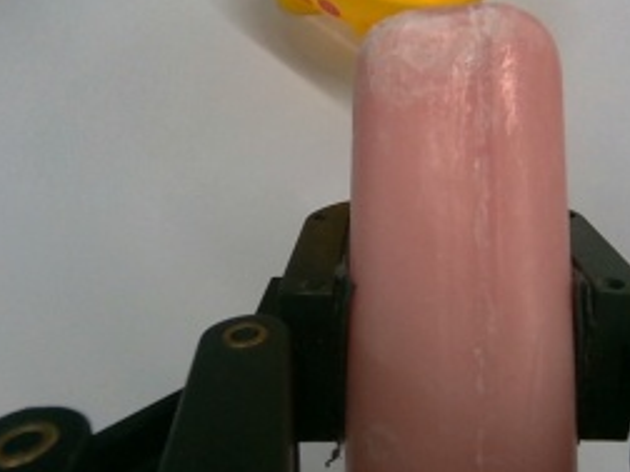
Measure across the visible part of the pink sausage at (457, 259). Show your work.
Real size ≈ 3.1 cm
Edges: (351, 259), (568, 259)
Size in pixels = 568 - 351 = 217 px
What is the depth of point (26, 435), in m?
0.057
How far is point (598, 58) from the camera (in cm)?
23.9
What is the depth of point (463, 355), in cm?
7.1
